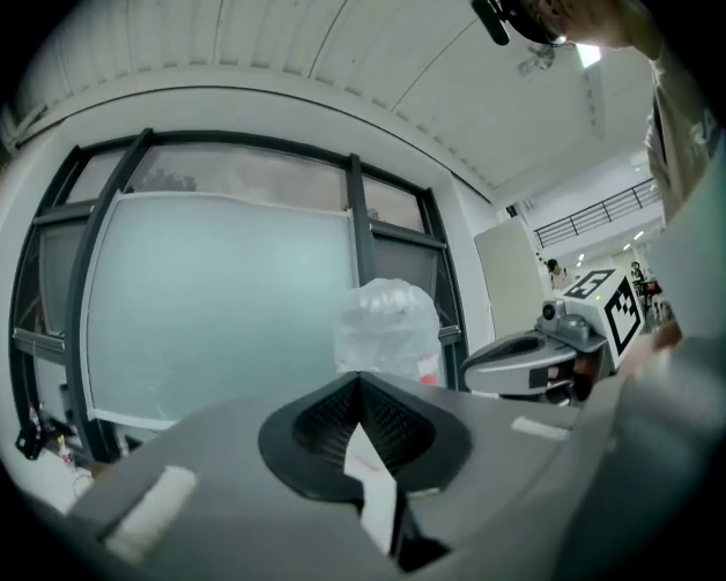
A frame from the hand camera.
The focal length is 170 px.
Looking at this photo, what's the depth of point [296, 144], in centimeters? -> 102.6cm
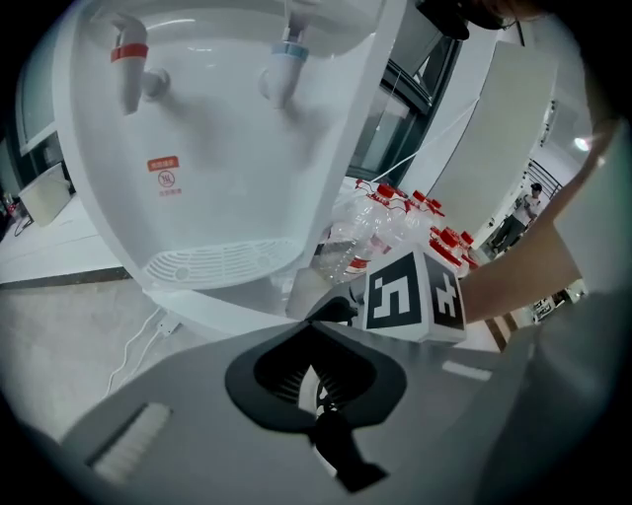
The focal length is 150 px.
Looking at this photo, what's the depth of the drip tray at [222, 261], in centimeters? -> 18.7cm
